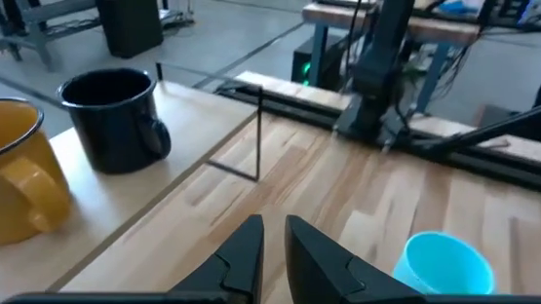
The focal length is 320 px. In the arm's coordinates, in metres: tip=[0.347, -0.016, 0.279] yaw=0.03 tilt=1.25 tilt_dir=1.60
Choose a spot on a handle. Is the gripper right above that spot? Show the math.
Handle: at (23, 173)
Where the gripper would land: below the image
Error right in the image ≈ -0.186 m
Error up in the image ≈ 0.119 m
Image right, in the arm's axes = (cos(yaw), sin(yaw)) = (cos(0.03), sin(0.03)) = (1.000, 0.030)
Image up, in the arm's axes = (-sin(yaw), cos(yaw)) = (-0.030, 1.000)
Move = error right · image right + error up · image up = -0.186 · (1.000, 0.030) + 0.119 · (-0.030, 1.000) = (-0.190, 0.113) m
New position = tip + move = (0.347, -0.016) + (-0.190, 0.113) = (0.157, 0.097) m
Length of the move = √((-0.190)² + 0.113²) = 0.221 m
Lined up (within 0.02 m)? 0.221 ≥ 0.02, so no
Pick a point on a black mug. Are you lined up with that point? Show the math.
Black mug: at (116, 105)
Where the gripper would land: below the image
Error right in the image ≈ -0.141 m
Error up in the image ≈ 0.211 m
Image right, in the arm's axes = (cos(yaw), sin(yaw)) = (cos(0.03), sin(0.03)) = (1.000, 0.030)
Image up, in the arm's axes = (-sin(yaw), cos(yaw)) = (-0.030, 1.000)
Move = error right · image right + error up · image up = -0.141 · (1.000, 0.030) + 0.211 · (-0.030, 1.000) = (-0.147, 0.207) m
New position = tip + move = (0.347, -0.016) + (-0.147, 0.207) = (0.200, 0.191) m
Length of the move = √((-0.147)² + 0.207²) = 0.254 m
Lined up (within 0.02 m)? 0.254 ≥ 0.02, so no
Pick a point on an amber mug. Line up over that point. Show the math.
Amber mug: at (1, 184)
Where the gripper would land: below the image
Error right in the image ≈ -0.205 m
Error up in the image ≈ 0.114 m
Image right, in the arm's axes = (cos(yaw), sin(yaw)) = (cos(0.03), sin(0.03)) = (1.000, 0.030)
Image up, in the arm's axes = (-sin(yaw), cos(yaw)) = (-0.030, 1.000)
Move = error right · image right + error up · image up = -0.205 · (1.000, 0.030) + 0.114 · (-0.030, 1.000) = (-0.208, 0.108) m
New position = tip + move = (0.347, -0.016) + (-0.208, 0.108) = (0.139, 0.092) m
Length of the move = √((-0.208)² + 0.108²) = 0.234 m
Lined up already (within 0.02 m)? 0.234 ≥ 0.02, so no
